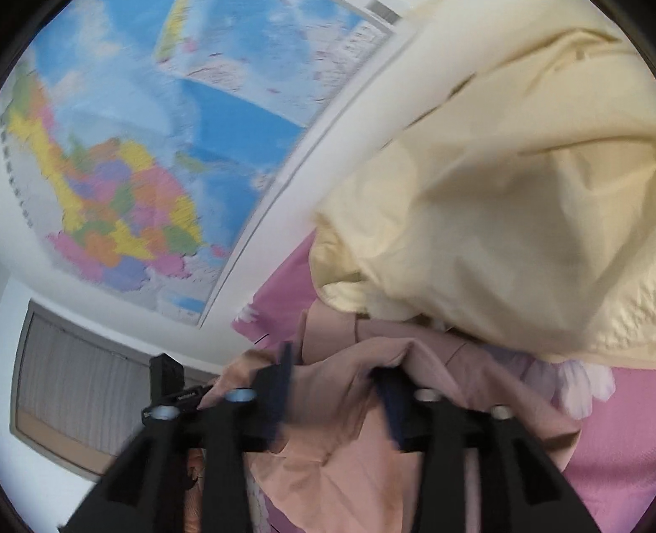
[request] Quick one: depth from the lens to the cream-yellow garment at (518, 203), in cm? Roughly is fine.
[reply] 8 centimeters.
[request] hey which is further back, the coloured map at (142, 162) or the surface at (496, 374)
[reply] The coloured map at (142, 162).
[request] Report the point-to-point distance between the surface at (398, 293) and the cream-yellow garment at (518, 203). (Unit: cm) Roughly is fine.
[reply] 9 centimeters.
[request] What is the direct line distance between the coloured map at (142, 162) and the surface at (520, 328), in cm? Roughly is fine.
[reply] 41 centimeters.
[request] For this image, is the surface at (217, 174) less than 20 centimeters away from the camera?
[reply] No.
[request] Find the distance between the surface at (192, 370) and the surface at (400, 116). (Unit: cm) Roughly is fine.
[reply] 164 centimeters.
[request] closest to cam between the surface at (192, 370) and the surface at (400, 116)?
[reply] The surface at (400, 116).
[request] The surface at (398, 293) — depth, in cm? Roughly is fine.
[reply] 15 centimeters.
